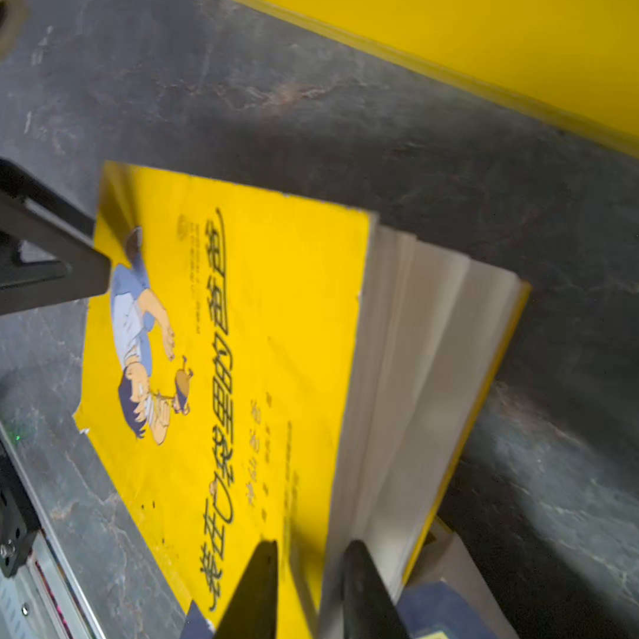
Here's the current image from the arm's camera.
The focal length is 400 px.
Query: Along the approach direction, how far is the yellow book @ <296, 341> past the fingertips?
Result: Estimated 1.8 cm.
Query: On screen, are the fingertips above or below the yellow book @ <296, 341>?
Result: The fingertips appear below the yellow book @ <296, 341> in the picture.
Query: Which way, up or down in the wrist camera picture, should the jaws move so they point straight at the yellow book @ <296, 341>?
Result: Go up to aim at the yellow book @ <296, 341>.
